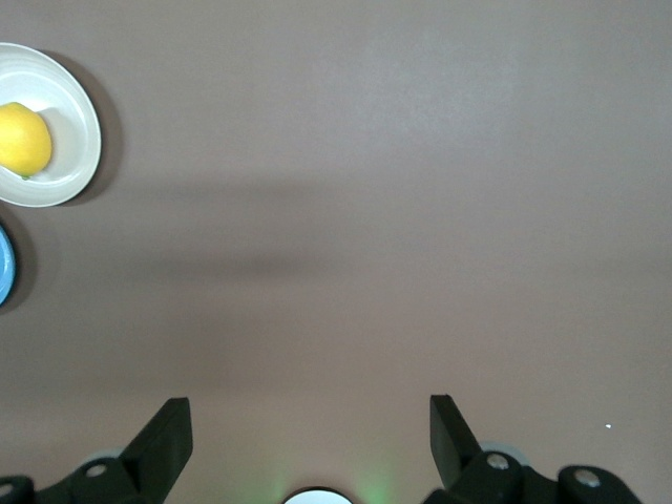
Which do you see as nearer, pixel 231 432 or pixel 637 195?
pixel 637 195

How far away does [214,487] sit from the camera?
699 millimetres

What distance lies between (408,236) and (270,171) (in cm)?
21.1

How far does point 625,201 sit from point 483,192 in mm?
197

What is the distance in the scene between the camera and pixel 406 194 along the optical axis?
555 millimetres

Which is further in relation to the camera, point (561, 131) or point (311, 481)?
point (311, 481)

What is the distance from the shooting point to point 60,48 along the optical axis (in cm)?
50.9

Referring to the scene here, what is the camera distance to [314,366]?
0.630 meters

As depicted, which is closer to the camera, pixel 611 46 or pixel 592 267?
pixel 611 46

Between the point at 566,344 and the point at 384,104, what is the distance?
1.477 feet

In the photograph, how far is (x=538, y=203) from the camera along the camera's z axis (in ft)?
1.824

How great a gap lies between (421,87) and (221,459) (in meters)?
0.660

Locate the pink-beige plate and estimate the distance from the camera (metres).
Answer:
(77, 135), 0.535 metres

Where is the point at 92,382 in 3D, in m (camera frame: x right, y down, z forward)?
(-0.395, 0.208, 0.647)

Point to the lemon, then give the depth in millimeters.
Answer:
(23, 140), 496 millimeters

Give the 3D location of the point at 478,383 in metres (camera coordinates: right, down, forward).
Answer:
(0.219, 0.204, 0.634)

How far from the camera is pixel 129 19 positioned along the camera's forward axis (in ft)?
1.633

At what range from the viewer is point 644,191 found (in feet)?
1.801

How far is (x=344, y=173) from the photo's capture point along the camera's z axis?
0.548 metres
